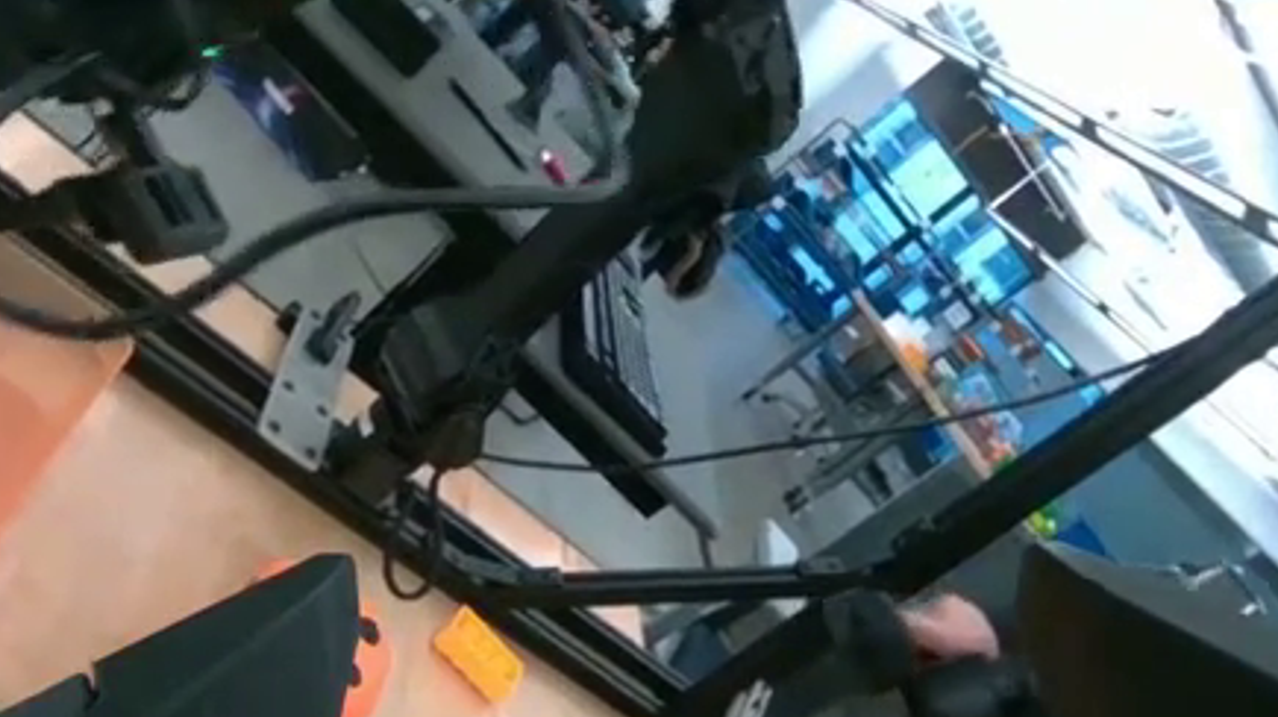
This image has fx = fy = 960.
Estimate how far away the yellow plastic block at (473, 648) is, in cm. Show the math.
Actual size ~ 6.4 cm
Opposite edges: (449, 624), (513, 688)
Size in pixels = sqrt((513 - 449)**2 + (688 - 624)**2) = 91 px
Distance from the camera = focal length * actual size / size in pixels = 960 * 6.4 / 91 = 67.5 cm
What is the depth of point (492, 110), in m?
1.158
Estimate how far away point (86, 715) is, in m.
0.068
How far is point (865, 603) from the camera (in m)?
0.740
